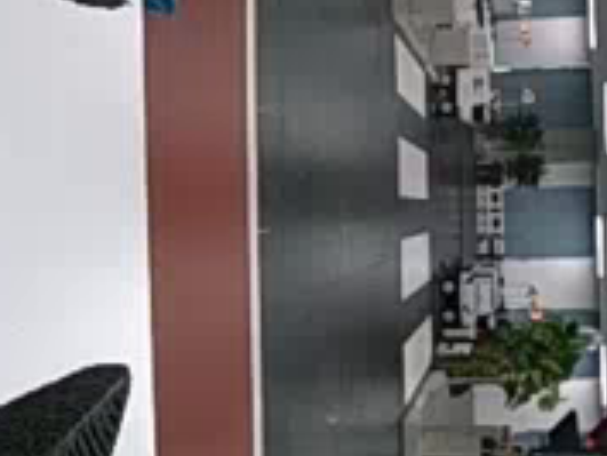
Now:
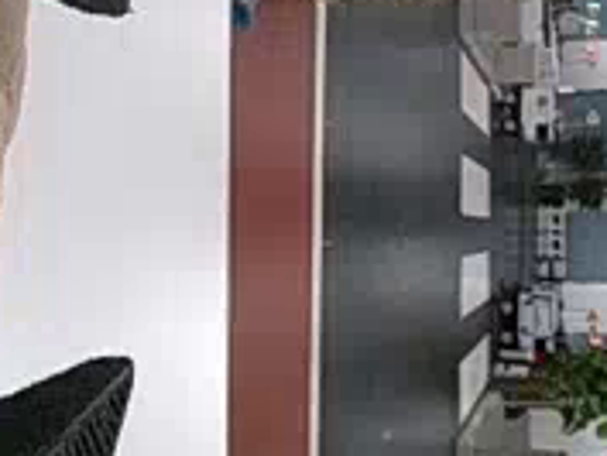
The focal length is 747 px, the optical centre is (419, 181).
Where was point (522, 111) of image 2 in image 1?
[459, 92]
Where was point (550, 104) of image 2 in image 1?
[485, 85]
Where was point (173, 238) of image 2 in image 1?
[84, 237]
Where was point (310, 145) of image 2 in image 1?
[243, 132]
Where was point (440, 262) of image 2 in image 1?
[380, 245]
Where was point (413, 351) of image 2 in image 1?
[356, 334]
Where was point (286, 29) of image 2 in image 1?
[214, 15]
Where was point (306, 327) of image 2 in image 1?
[246, 316]
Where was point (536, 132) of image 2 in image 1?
[473, 112]
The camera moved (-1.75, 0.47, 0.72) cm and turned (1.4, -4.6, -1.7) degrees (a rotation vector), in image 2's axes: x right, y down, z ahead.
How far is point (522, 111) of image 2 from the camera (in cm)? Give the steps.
Same point in image 1: (459, 92)
Lens distortion: small
With the camera's turn undone = (459, 92) rotated by (-1.4, 4.6, 1.7) degrees = (522, 112)
Shift in y = 112 − 111 = 1 px, too small to triangulate
Depth ≈ 958.1 cm
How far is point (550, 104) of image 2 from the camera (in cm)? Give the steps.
Same point in image 1: (485, 85)
Lens distortion: small
With the camera's turn undone = (485, 85) rotated by (-1.4, 4.6, 1.7) degrees = (548, 106)
Shift in x = 548 − 550 = -2 px, too small to triangulate
Depth ≈ 952.1 cm
